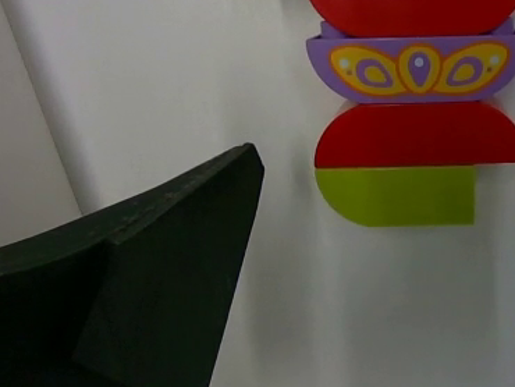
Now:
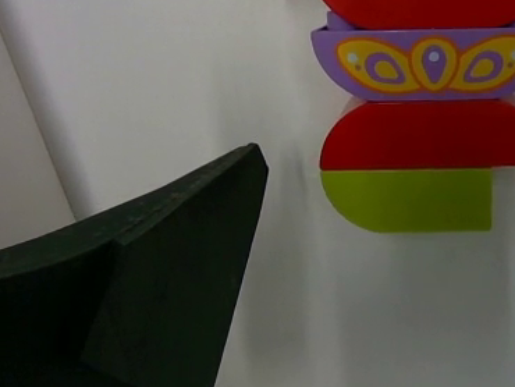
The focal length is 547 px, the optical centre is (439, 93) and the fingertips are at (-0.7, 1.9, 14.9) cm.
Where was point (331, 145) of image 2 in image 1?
[325, 145]
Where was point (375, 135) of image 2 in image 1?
[365, 136]
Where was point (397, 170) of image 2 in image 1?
[386, 168]
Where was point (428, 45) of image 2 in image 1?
[413, 51]
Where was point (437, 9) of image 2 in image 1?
[422, 18]
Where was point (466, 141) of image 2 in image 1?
[450, 140]
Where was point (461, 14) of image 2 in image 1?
[444, 23]
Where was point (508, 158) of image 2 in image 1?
[489, 155]
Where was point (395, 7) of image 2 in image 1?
[383, 17]
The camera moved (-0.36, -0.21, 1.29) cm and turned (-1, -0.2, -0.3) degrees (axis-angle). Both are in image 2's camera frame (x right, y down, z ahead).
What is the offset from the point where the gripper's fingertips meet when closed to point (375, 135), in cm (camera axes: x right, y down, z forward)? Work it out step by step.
Same point in image 1: (365, 136)
Lens distortion: small
With the camera's turn undone = (365, 136) rotated by (1, 0.2, 0.3) degrees = (367, 126)
Shift in y = 126 − 135 = -9 px, too small to triangulate
Depth by eye ≈ 14.7 cm
Right of the camera = (x − centre x) × depth ÷ focal length = (375 − 439) × 14.7 ÷ 547 = -1.7 cm
Down from the camera = (y − centre y) × depth ÷ focal length = (135 − 93) × 14.7 ÷ 547 = 1.1 cm
From the fingertips = (right, down, depth) − fingertips = (-1.7, 1.1, 14.7) − (-0.7, 1.9, 14.9) = (-1.0, -0.8, -0.2) cm
Would the fingertips close on that exact spot? yes
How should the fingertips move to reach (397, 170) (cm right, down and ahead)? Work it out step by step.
Same point in image 1: (386, 168)
Lens distortion: small, but the point shifts too little to triangulate reliably
Depth by eye ≈ 15.0 cm
Right of the camera = (x − centre x) × depth ÷ focal length = (397 − 439) × 15.0 ÷ 547 = -1.2 cm
Down from the camera = (y − centre y) × depth ÷ focal length = (170 − 93) × 15.0 ÷ 547 = 2.1 cm
From the fingertips = (right, down, depth) − fingertips = (-1.2, 2.1, 15.0) − (-0.7, 1.9, 14.9) = (-0.5, 0.2, 0.1) cm
Would the fingertips close on that exact spot? yes
